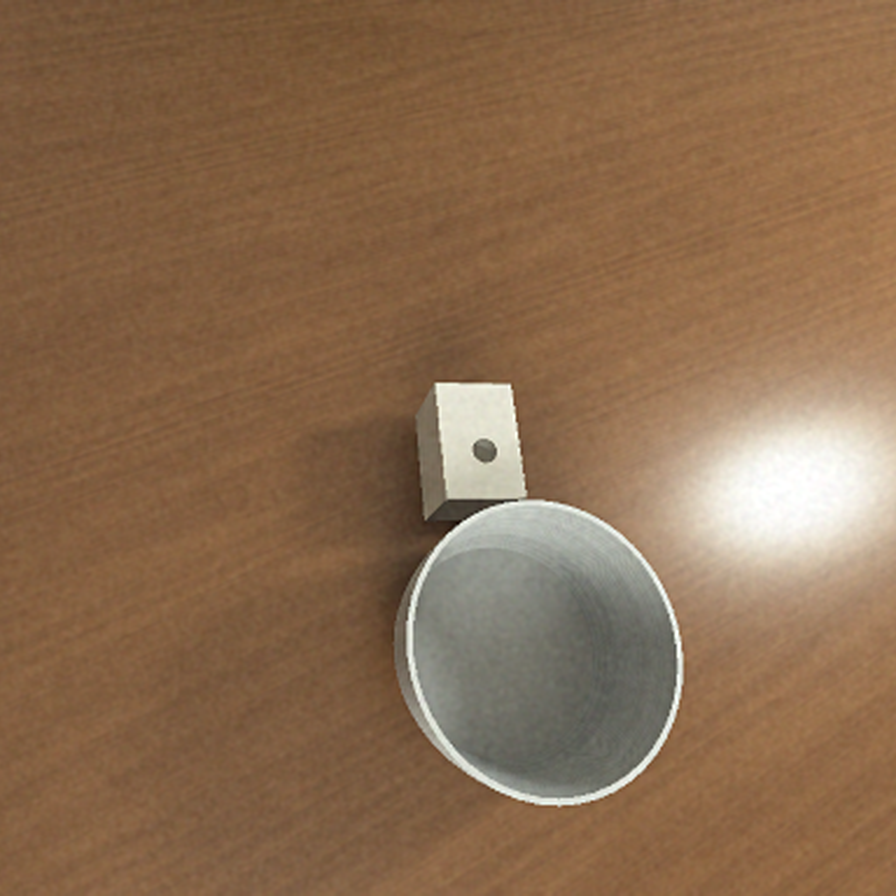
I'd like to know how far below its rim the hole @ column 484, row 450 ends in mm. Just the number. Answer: 10
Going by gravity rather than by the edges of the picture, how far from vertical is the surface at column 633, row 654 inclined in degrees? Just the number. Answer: 6
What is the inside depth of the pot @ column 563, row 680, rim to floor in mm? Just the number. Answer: 65
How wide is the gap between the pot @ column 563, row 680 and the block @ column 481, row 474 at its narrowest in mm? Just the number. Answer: 7
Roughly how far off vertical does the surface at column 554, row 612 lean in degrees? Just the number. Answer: 90
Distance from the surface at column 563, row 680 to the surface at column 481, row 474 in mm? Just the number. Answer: 119
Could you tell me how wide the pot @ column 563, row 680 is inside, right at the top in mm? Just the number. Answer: 121
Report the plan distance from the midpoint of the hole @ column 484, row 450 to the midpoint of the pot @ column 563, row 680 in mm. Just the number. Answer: 96
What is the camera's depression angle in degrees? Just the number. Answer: 65
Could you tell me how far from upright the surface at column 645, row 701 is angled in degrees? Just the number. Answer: 3
